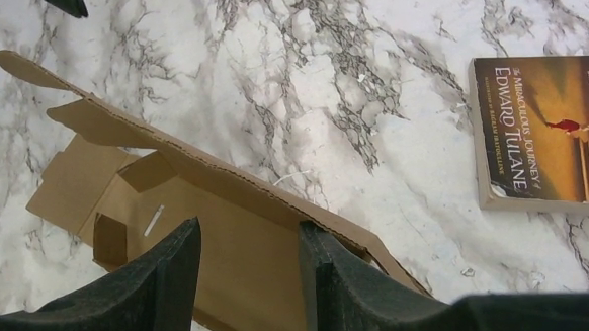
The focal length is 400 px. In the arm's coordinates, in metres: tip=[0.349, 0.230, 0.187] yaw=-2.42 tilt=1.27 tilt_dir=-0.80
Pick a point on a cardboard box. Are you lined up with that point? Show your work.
Cardboard box: pixel (104, 193)
Going straight down, the gripper lands at: (291, 284)
Error right in the picture ≈ -0.166 m
Error up in the picture ≈ 0.084 m
Picture right, in the arm's axes = (cos(yaw), sin(yaw)) = (cos(-2.42), sin(-2.42)) = (-0.751, -0.661)
Picture up, in the arm's axes = (-sin(yaw), cos(yaw)) = (0.661, -0.751)
Move = error right × picture right + error up × picture up = -0.166 × (-0.751, -0.661) + 0.084 × (0.661, -0.751) = (0.180, 0.047) m
Goal = tip + move = (0.349, 0.230) + (0.180, 0.047) = (0.529, 0.277) m
Length of the move = √(0.180² + 0.047²) = 0.186 m
Lined up (within 0.02 m)? 0.186 ≥ 0.02, so no
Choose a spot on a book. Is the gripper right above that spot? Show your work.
Book: pixel (529, 100)
Going straight down, the gripper lands at: (291, 284)
Error right in the picture ≈ 0.192 m
Error up in the picture ≈ 0.129 m
Picture right, in the arm's axes = (cos(yaw), sin(yaw)) = (cos(-2.42), sin(-2.42)) = (-0.751, -0.661)
Picture up, in the arm's axes = (-sin(yaw), cos(yaw)) = (0.661, -0.751)
Move = error right × picture right + error up × picture up = 0.192 × (-0.751, -0.661) + 0.129 × (0.661, -0.751) = (-0.059, -0.224) m
Goal = tip + move = (0.349, 0.230) + (-0.059, -0.224) = (0.290, 0.006) m
Length of the move = √((-0.059)² + (-0.224)²) = 0.232 m
Lined up (within 0.02 m)? 0.232 ≥ 0.02, so no
